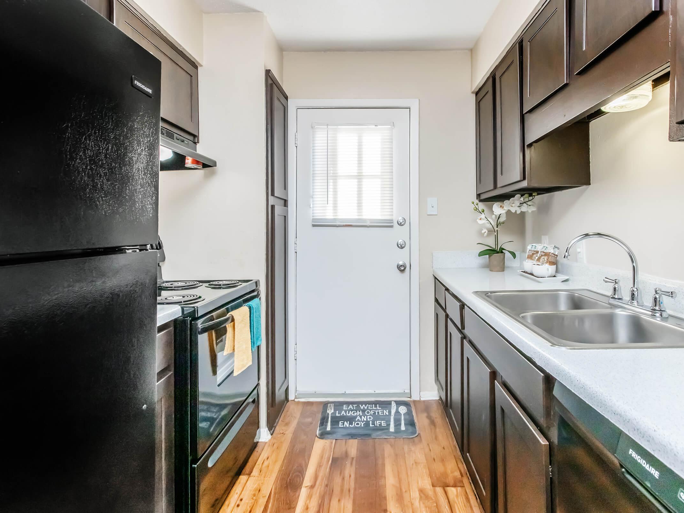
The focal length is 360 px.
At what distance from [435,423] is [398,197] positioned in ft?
4.77

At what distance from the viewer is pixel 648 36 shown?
0.91 m

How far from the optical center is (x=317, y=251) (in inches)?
98.9

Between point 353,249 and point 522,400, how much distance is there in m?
1.62

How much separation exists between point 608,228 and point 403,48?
1.71 metres

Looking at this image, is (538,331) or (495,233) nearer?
(538,331)

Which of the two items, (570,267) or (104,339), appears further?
(570,267)

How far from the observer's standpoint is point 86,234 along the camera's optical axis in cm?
60

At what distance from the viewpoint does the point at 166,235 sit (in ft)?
6.96

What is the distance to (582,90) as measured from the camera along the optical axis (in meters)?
1.20

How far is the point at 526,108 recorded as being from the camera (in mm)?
1629

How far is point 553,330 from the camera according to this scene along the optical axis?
1.30 m

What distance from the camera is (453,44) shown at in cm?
237

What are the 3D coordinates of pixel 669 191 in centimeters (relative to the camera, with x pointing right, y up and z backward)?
(116, 23, -126)

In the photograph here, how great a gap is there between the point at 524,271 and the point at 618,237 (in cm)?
64

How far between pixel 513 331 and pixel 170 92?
1856 mm

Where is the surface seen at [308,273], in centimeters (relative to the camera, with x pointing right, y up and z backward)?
(-23, -12, -252)

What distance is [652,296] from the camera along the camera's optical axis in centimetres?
127

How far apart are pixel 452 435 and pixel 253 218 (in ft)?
5.43

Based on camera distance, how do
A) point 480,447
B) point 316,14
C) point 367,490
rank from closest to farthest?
point 480,447, point 367,490, point 316,14

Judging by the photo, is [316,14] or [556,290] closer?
[556,290]

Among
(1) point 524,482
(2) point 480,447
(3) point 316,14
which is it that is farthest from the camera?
(3) point 316,14

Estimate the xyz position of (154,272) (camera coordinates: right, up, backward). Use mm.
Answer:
(-406, -34, -802)
